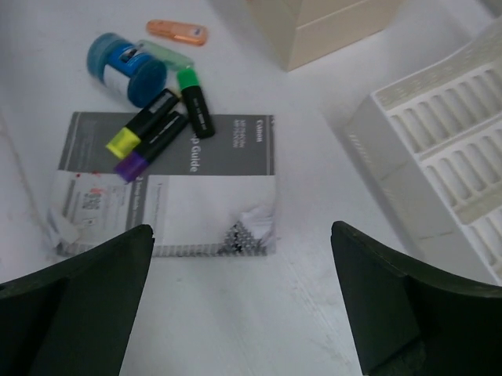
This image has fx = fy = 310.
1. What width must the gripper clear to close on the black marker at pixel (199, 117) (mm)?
About 25 mm
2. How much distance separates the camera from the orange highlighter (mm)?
About 424 mm
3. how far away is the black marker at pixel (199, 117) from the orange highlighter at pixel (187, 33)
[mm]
About 137 mm
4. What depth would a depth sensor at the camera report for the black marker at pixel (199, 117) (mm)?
About 379 mm
